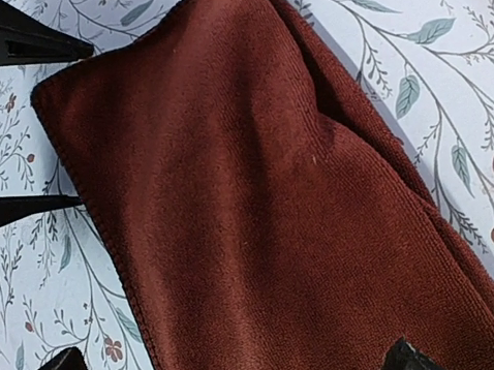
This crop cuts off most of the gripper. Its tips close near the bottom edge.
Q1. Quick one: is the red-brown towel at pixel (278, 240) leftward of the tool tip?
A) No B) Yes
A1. A

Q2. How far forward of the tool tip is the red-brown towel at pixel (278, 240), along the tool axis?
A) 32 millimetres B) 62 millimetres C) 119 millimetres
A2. B

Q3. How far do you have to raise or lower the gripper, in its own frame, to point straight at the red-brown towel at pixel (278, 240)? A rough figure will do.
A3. up 5 millimetres

